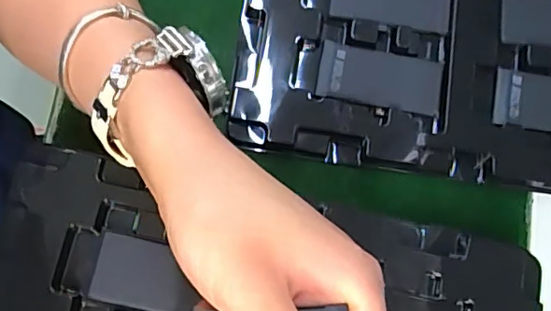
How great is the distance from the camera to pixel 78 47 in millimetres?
260

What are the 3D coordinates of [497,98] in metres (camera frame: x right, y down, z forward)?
(0.137, -0.035, 0.332)

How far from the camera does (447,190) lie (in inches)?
12.74

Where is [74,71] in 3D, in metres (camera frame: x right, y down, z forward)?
(-0.101, -0.042, 0.265)

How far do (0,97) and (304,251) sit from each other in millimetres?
307

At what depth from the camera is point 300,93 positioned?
1.058 feet

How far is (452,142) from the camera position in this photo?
0.322m

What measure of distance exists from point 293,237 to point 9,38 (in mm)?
213

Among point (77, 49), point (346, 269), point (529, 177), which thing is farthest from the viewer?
point (529, 177)

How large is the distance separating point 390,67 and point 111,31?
0.565 ft

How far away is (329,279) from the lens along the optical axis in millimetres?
184

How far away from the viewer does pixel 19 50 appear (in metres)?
0.298

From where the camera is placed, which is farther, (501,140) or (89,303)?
(501,140)

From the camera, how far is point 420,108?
331mm

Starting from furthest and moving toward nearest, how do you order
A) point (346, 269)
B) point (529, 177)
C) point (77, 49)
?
point (529, 177)
point (77, 49)
point (346, 269)

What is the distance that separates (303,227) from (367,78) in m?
0.170

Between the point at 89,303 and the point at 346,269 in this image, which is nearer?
the point at 346,269

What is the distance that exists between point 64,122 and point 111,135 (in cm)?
10.2

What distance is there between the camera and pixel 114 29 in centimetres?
25.7

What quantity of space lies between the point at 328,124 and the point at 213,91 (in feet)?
0.323

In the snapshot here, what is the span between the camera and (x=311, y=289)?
0.184 metres

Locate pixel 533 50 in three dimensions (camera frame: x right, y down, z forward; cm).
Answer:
(16.3, -6.6, 34.2)

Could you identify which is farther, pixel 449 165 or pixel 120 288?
pixel 449 165
